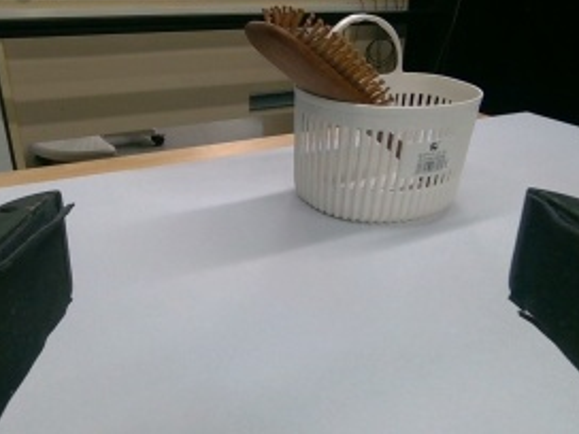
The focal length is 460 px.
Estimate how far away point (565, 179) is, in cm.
47.1
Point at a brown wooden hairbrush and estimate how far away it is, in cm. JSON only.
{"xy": [309, 52], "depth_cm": 31.4}
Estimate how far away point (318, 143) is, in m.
0.373
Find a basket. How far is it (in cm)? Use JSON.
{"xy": [379, 154], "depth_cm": 35.0}
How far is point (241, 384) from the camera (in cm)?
22.9
